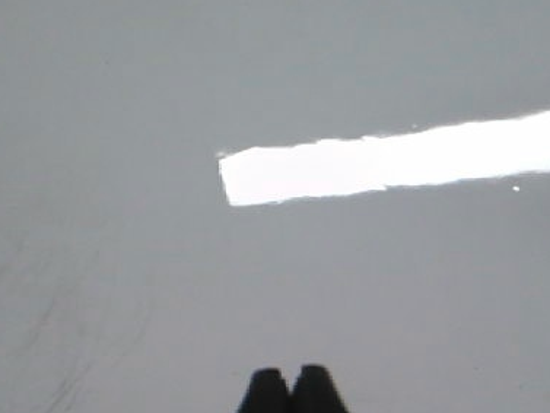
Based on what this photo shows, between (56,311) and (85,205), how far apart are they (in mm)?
50

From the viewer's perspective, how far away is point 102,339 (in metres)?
0.301

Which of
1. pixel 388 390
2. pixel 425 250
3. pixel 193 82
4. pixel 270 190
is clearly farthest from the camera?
pixel 193 82

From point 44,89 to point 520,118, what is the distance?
22.5 cm

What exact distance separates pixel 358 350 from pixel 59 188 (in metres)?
0.156

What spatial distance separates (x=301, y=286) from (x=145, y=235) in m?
0.074

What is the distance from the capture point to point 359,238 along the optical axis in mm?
301

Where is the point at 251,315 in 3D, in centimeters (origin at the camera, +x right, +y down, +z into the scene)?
(-1.0, 4.5, 29.5)

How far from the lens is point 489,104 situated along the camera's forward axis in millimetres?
316

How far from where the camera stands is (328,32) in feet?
1.124

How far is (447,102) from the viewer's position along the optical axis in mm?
319

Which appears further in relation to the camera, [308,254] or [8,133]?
[8,133]

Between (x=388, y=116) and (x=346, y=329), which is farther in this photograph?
(x=388, y=116)

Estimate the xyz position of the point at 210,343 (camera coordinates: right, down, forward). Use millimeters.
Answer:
(-26, 56, 293)

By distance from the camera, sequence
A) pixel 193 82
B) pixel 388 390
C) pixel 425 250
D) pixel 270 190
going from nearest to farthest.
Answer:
pixel 388 390 → pixel 425 250 → pixel 270 190 → pixel 193 82

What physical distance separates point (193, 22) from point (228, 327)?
15.5 centimetres

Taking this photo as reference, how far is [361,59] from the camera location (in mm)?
335

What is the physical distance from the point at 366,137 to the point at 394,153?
0.58 inches

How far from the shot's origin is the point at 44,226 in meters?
0.327

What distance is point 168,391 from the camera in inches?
11.31

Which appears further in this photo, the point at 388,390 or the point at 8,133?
the point at 8,133

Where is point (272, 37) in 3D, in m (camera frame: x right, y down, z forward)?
(-0.001, -0.081, 0.347)

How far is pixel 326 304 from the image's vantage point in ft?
0.956
